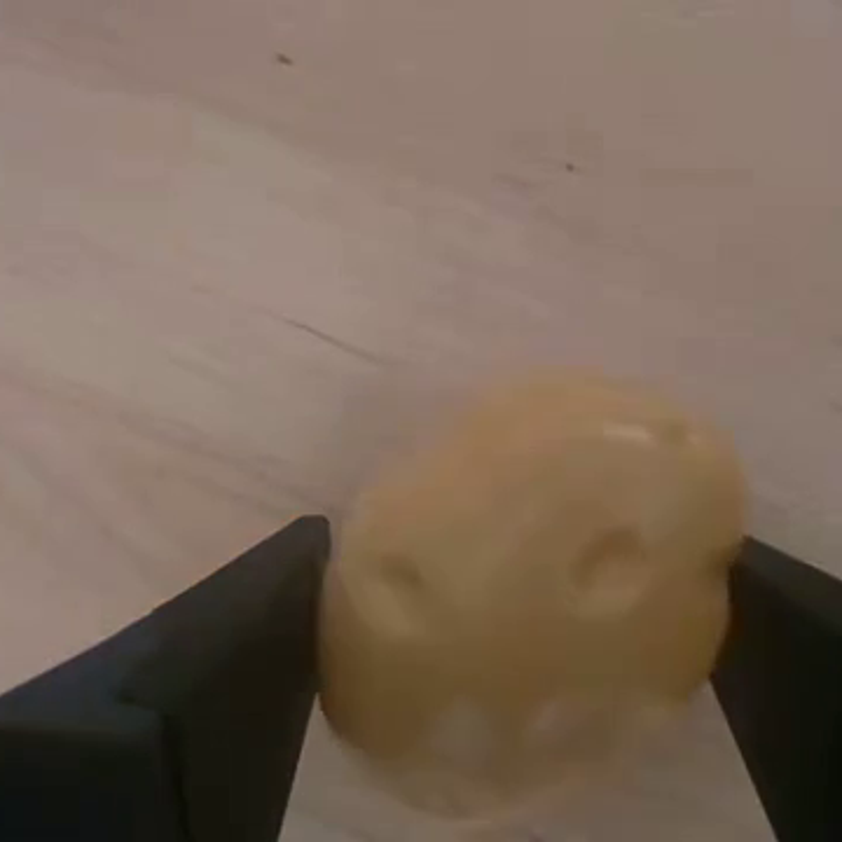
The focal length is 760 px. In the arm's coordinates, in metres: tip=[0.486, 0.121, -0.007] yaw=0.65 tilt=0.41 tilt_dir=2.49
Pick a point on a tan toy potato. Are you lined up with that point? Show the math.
Tan toy potato: pixel (529, 574)
Where the gripper would land: (527, 548)
Gap right in the image ≈ 0.001 m
Gap up in the image ≈ 0.001 m
Image right, in the arm's axes = (cos(yaw), sin(yaw)) = (cos(0.65), sin(0.65)) = (0.796, 0.605)
Image up, in the arm's axes = (-sin(yaw), cos(yaw)) = (-0.605, 0.796)
Move = gap right × image right + gap up × image up = 0.001 × (0.796, 0.605) + 0.001 × (-0.605, 0.796) = (0.000, 0.001) m
Target = tip + move = (0.486, 0.121) + (0.000, 0.001) = (0.486, 0.122) m
Length of the move = √(0.000² + 0.001²) = 0.001 m
Lined up (within 0.02 m)? 0.001 < 0.02, so yes
